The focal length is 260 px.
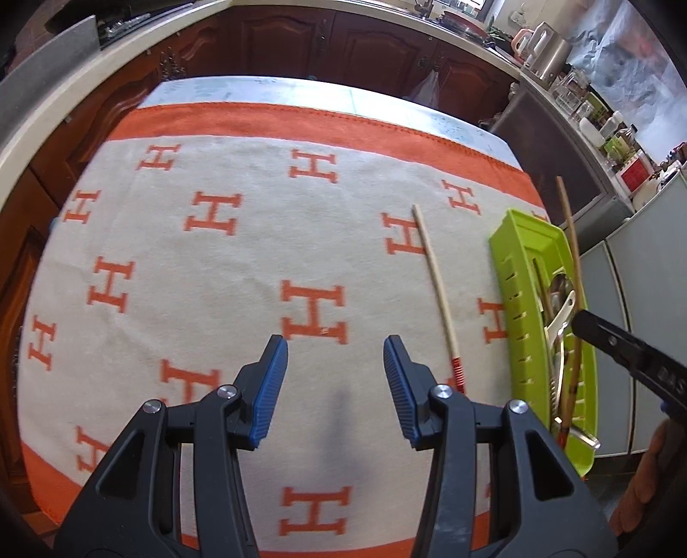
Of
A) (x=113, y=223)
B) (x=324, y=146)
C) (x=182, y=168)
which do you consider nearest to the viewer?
(x=113, y=223)

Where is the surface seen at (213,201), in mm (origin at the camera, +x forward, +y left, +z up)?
(209, 108, 60)

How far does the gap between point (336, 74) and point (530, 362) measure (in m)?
0.990

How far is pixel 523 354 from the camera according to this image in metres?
0.184

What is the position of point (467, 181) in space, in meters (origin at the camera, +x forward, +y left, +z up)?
(0.295, -0.168, 0.113)

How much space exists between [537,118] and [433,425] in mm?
1023

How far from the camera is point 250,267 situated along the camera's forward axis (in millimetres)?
191

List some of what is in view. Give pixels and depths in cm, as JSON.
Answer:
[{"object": "tray", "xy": [515, 266], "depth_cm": 21.0}]

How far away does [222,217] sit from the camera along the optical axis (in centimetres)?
20.4

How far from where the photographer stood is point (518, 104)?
2.219 ft

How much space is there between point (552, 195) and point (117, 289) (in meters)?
0.961

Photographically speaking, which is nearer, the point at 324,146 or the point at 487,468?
the point at 487,468

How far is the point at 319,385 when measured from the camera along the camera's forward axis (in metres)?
0.165

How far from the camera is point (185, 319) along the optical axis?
6.45 inches

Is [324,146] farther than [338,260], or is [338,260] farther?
[324,146]

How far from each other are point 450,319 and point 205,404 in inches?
7.50

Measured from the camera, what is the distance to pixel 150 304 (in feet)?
0.528

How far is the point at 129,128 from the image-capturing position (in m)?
0.231
